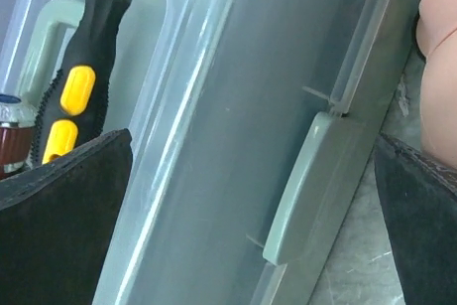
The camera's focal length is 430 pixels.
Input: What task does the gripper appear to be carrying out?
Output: The gripper appears to be positioned around the side of a plastic case, possibly in order to grasp or open it.
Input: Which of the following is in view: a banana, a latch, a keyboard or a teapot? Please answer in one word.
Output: Latch
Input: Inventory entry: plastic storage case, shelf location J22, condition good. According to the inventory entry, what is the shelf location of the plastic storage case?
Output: The shelf location of the plastic storage case is J22.
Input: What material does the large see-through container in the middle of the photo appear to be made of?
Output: The container appears to be made of translucent plastic.
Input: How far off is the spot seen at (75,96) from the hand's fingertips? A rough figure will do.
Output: About 9 centimetres.
